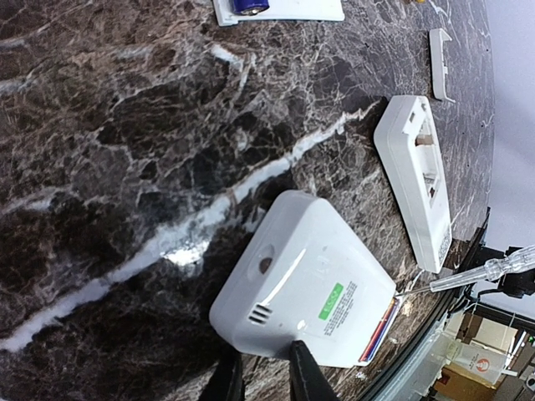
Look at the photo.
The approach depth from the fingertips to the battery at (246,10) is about 21mm.
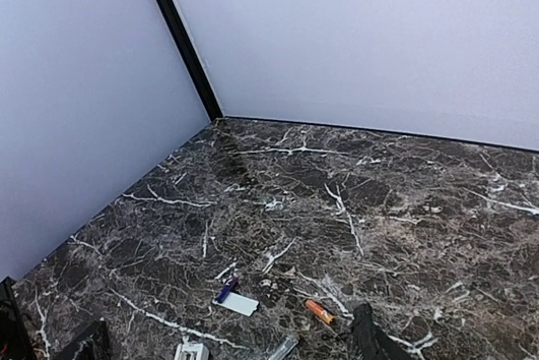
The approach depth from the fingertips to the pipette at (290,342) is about 166mm.
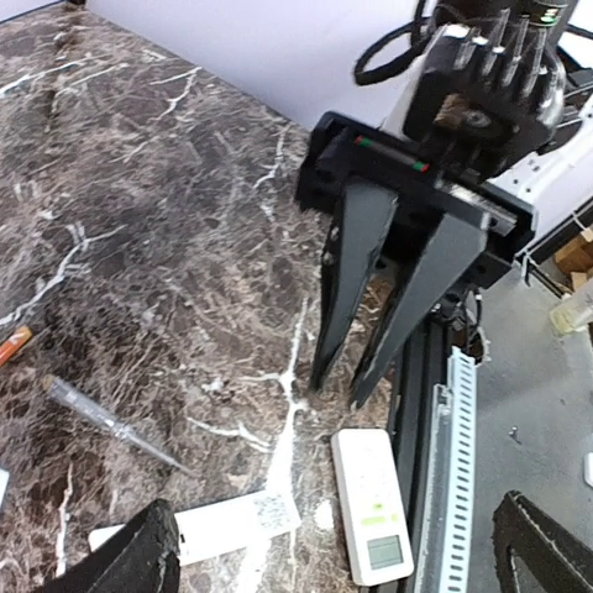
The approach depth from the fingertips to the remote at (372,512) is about 160mm.
